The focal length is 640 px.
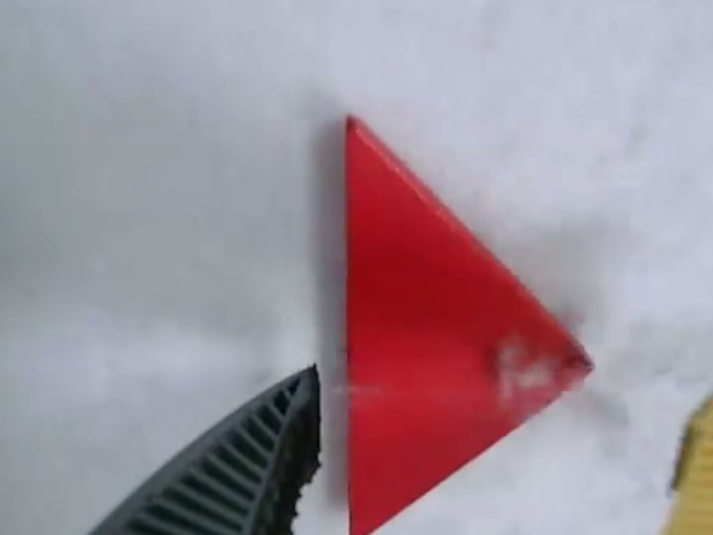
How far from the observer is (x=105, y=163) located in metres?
0.12

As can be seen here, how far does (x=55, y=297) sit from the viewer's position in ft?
0.42

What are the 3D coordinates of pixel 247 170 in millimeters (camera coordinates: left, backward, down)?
(20, -117, -18)

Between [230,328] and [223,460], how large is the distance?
0.04m

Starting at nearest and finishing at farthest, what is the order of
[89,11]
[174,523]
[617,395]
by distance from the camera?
[174,523], [89,11], [617,395]

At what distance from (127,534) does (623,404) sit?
0.10 m

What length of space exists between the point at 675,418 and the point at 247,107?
4.35 inches

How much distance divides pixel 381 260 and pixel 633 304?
0.174ft

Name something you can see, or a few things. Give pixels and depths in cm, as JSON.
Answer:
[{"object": "red triangle", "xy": [429, 336], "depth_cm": 11.7}]

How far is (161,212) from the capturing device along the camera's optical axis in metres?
0.12

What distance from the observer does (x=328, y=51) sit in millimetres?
108

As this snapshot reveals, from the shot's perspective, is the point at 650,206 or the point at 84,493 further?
the point at 84,493

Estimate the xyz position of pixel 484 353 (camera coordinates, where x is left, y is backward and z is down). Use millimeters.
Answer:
(-24, -118, 16)

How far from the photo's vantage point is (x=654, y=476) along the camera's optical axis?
14.5 cm

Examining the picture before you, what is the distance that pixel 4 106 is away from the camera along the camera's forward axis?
0.370 ft

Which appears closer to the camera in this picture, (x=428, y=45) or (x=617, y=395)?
(x=428, y=45)

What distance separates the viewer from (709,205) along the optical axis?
11.9cm

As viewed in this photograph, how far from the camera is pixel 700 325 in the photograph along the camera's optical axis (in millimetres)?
129
